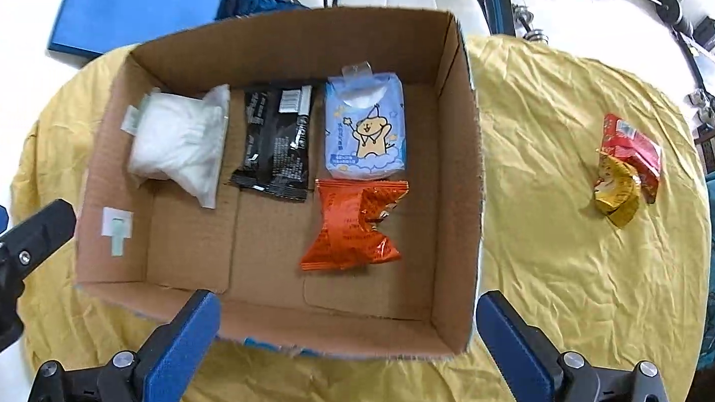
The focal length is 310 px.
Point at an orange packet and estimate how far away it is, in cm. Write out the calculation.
Location: (348, 240)
Endpoints: (353, 266), (355, 181)
Span in the image = √((355 - 353)² + (266 - 181)²) = 85 px
True span ≈ 6.7 cm
Distance from the camera = focal length × true span / span in the image = 310 × 6.7 / 85 = 24.4 cm
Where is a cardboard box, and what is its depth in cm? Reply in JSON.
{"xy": [241, 249], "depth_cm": 29.1}
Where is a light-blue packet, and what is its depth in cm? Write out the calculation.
Location: (364, 111)
Endpoints: (325, 126), (404, 126)
Span in the image = 404 - 325 = 79 px
True span ≈ 6.9 cm
Distance from the camera = focal length × true span / span in the image = 310 × 6.9 / 79 = 27.1 cm
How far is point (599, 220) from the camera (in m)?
0.264
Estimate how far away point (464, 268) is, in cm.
18.7
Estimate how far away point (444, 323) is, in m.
0.210
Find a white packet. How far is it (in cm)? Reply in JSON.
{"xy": [179, 138], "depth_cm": 26.2}
